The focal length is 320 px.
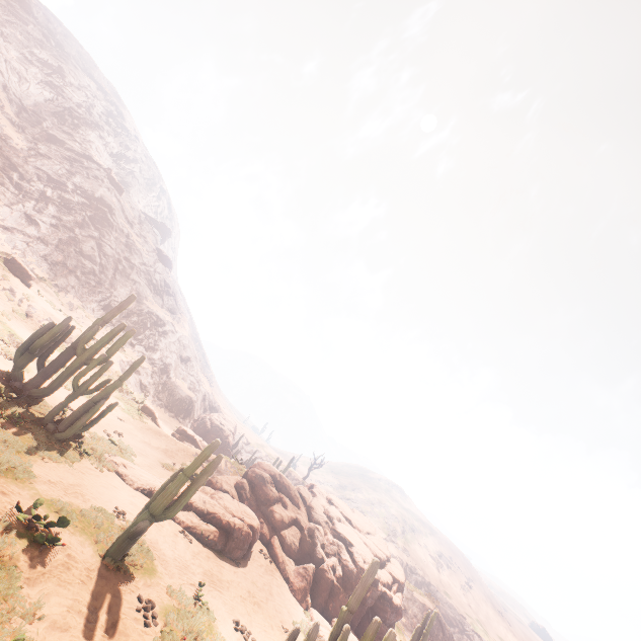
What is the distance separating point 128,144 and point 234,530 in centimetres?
8303

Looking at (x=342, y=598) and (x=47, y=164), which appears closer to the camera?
(x=342, y=598)

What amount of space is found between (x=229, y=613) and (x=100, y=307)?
39679mm

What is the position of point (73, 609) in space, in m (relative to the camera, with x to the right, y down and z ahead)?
(-4.58, 5.34, 5.99)

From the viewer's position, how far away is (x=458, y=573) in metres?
62.5

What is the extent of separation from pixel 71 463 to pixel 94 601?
5678 millimetres

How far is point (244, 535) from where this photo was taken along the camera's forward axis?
46.1ft

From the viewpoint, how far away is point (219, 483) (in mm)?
19527

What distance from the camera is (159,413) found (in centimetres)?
3824

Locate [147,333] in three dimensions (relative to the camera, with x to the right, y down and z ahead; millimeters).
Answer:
(-23143, 1770, 43159)

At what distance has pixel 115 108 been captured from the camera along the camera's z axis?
234ft

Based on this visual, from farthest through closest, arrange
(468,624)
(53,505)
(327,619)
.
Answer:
(468,624) → (327,619) → (53,505)

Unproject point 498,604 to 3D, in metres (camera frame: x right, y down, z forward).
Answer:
(35.47, 56.57, 64.79)

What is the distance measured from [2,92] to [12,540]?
67931mm

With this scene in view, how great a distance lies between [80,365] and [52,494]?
665 cm

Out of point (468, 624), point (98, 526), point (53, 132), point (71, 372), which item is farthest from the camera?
point (53, 132)

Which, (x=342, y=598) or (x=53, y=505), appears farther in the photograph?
(x=342, y=598)

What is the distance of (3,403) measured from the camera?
34.9 feet

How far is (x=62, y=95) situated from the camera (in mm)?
58013

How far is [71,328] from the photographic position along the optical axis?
1450 centimetres

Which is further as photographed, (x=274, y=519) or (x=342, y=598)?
(x=274, y=519)

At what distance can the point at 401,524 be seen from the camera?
216ft

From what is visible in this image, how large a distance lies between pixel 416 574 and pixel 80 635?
6296 centimetres
